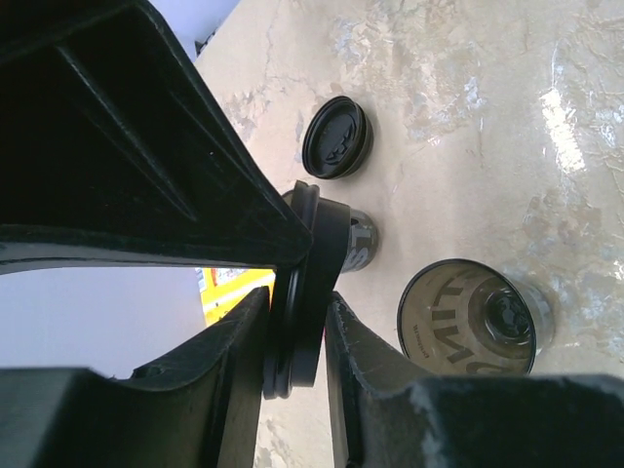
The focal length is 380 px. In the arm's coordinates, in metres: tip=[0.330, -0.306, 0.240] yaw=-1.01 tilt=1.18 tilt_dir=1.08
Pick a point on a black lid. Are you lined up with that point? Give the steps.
Black lid: at (338, 136)
Where the gripper would land if lowered vertically: (525, 285)
Error right in the image ≈ -0.181 m
Error up in the image ≈ 0.162 m
Image right, in the arm's axes = (cos(yaw), sin(yaw)) = (cos(-1.01), sin(-1.01)) = (0.532, -0.847)
Image up, in the arm's axes = (-sin(yaw), cos(yaw)) = (0.847, 0.532)
Move = error right × image right + error up × image up = -0.181 × (0.532, -0.847) + 0.162 × (0.847, 0.532) = (0.041, 0.239) m
New position = tip + move = (0.330, -0.306) + (0.041, 0.239) = (0.371, -0.067) m
Distance to move = √(0.041² + 0.239²) = 0.242 m
Lined up (within 0.02 m)? 0.242 ≥ 0.02, so no
